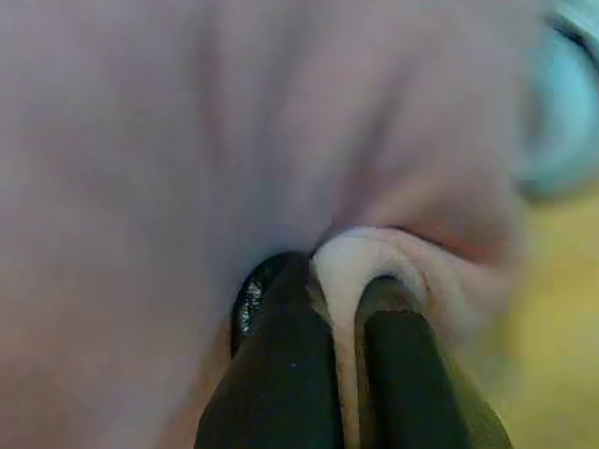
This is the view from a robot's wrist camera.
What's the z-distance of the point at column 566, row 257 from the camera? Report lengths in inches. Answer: 6in
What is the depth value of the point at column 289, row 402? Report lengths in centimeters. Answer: 6cm
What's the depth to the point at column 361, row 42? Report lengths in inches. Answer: 4in
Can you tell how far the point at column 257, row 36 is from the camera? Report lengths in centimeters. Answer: 8cm
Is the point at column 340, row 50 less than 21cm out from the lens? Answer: Yes
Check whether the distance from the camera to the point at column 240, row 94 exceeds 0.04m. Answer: Yes
